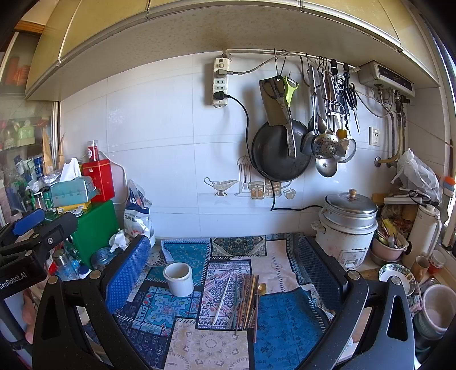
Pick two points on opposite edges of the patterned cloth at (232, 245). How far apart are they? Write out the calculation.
Actual size ≈ 23.6 cm
Endpoints: (212, 246), (265, 245)
Apparent size = √((265 - 212)² + (246 - 245)²) = 53 px
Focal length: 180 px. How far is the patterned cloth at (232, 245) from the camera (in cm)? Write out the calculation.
Depth = focal length · actual size / apparent size = 180 · 23.6 / 53 = 80.2 cm
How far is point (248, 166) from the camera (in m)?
0.666
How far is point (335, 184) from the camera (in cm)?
65.4
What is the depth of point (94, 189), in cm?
63.1
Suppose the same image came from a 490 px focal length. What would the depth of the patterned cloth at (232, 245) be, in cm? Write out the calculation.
Depth = focal length · actual size / apparent size = 490 · 23.6 / 53 = 218.2 cm
